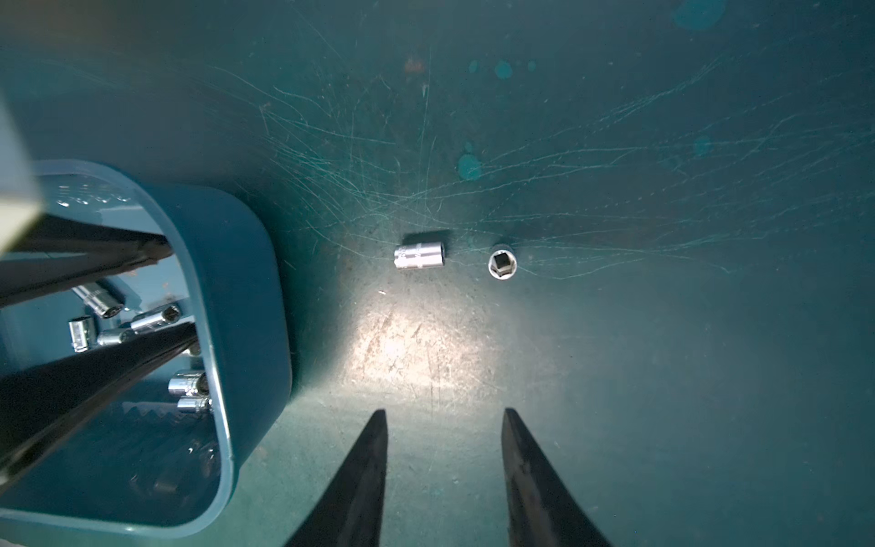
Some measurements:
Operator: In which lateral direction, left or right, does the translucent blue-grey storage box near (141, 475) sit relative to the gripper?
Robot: left
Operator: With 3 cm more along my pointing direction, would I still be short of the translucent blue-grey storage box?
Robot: yep
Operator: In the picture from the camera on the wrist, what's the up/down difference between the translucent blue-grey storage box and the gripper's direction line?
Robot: down 9 cm
